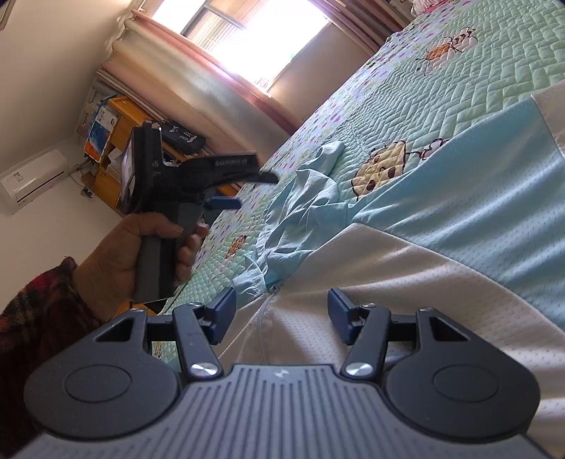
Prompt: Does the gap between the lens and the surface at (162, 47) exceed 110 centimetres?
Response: yes

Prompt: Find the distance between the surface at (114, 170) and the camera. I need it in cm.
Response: 205.3 centimetres

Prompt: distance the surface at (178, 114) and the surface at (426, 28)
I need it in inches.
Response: 80.4 inches

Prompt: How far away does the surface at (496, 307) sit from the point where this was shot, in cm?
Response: 7.3 centimetres

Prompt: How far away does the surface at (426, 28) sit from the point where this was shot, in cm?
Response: 53.8 centimetres

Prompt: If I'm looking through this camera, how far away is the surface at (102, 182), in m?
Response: 2.132 metres

